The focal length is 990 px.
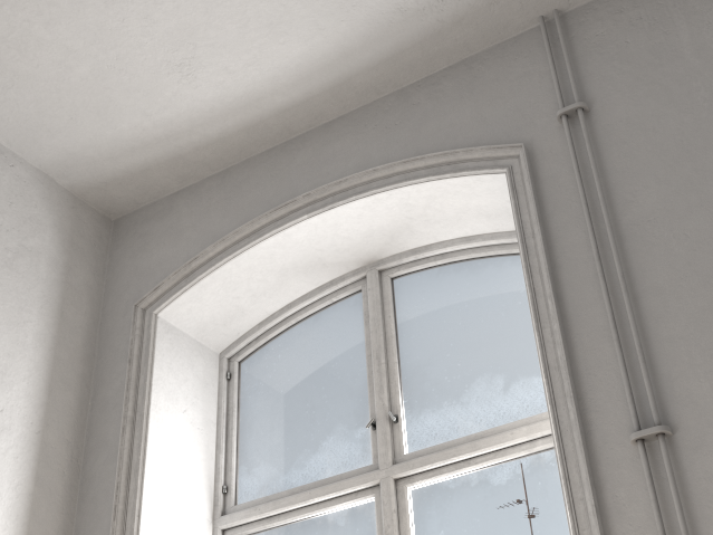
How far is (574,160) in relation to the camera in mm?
3691

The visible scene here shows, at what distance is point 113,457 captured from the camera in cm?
434

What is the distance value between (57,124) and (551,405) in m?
2.63

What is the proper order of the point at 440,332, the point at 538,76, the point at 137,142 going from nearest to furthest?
the point at 538,76 → the point at 440,332 → the point at 137,142

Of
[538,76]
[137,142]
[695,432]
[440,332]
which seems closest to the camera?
[695,432]

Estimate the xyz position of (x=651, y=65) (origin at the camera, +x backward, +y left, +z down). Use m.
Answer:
(-3.75, -1.14, -0.78)

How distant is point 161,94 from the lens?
443cm

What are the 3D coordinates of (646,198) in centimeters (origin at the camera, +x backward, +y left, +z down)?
(-349, -104, -25)

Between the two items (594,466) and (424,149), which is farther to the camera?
(424,149)

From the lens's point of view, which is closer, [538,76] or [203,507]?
[538,76]

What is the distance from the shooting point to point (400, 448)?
4.17m

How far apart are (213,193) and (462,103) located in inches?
53.2

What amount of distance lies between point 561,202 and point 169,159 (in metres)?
2.03

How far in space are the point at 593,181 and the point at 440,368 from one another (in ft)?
3.62

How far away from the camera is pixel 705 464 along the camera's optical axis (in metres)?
2.95

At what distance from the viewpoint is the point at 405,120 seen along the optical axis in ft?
14.3

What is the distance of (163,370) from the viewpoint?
14.9 ft

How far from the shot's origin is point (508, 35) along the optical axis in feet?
13.9

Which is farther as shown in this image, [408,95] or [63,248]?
[63,248]

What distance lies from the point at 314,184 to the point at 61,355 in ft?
4.51

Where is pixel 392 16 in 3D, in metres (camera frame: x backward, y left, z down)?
(-4.11, -0.15, -1.06)

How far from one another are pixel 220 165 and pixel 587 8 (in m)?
1.91

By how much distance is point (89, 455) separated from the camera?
443 centimetres
